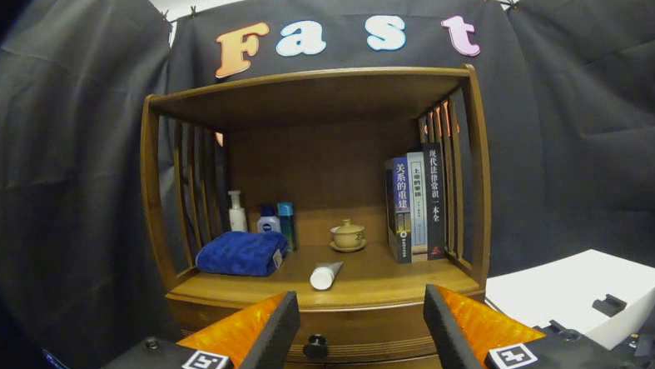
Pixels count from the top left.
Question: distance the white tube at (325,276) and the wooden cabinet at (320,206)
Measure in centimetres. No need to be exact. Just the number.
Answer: 32

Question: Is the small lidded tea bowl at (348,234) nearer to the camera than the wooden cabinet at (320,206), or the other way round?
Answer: small lidded tea bowl

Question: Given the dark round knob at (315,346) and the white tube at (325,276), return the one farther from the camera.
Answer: white tube

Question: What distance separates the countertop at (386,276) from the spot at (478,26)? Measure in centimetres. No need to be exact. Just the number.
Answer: 136

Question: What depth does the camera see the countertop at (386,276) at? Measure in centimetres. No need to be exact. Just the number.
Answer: 47

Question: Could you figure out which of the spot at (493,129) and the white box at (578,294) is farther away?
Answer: spot at (493,129)

